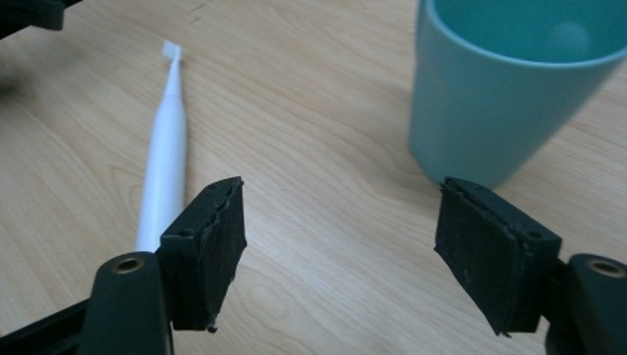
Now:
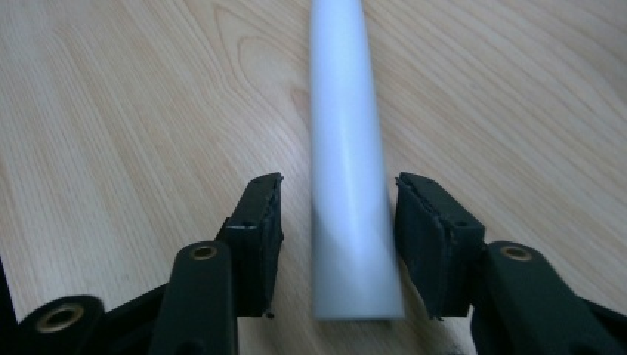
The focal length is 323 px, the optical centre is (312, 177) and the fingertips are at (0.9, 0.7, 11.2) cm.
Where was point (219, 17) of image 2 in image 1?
[115, 174]
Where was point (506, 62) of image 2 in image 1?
[301, 169]
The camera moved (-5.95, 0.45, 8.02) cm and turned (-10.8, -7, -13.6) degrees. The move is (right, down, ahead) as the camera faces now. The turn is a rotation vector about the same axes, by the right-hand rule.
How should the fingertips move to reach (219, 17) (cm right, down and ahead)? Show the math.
Match in image 1: (115, 174)
Lens distortion: small
Without the rotation = (115, 174) rotated by (10.8, 7, 13.6) degrees = (173, 74)
Parallax in y = 74 - 17 = 57 px
Pixels from centre = 74 - 177 = -103 px
Depth = (focal length * move down - pixels from centre * move ahead) / parallax = (323 * 0.45 - (-103) * 8.02) / 57 = (145.35 - (-826.06)) / 57 = 971.41 / 57 = 17.0 cm
Right of the camera = (x - centre x) * depth / focal length = (219 - 312) * 17.0 / 323 = -4.9 cm
Down from the camera = (y - centre y) * depth / focal length = (17 - 177) * 17.0 / 323 = -8.4 cm
From the fingertips = (right, down, depth) - fingertips = (-4.9, -8.4, 17.0) - (0.9, 0.7, 11.2) = (-5.8, -9.1, 5.8) cm
If I closed now, would that point be between the fingertips? no
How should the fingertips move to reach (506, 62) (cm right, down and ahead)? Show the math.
Match in image 1: (301, 169)
Lens distortion: small
Without the rotation = (301, 169) rotated by (10.8, 7, 13.6) degrees = (350, 110)
Parallax in x = 350 - 506 = -156 px
Pixels from centre = 350 - 312 = 38 px
Depth = (focal length * move right - pixels from centre * move ahead) / parallax = (323 * (-5.95) - 38 * 8.02) / (-156) = (-1921.85 - 304.76) / (-156) = -2226.61 / (-156) = 14.3 cm
Right of the camera = (x - centre x) * depth / focal length = (506 - 312) * 14.3 / 323 = 8.6 cm
Down from the camera = (y - centre y) * depth / focal length = (62 - 177) * 14.3 / 323 = -5.1 cm
From the fingertips = (right, down, depth) - fingertips = (8.6, -5.1, 14.3) - (0.9, 0.7, 11.2) = (7.7, -5.8, 3.1) cm
If I closed now, would that point be between the fingertips? no
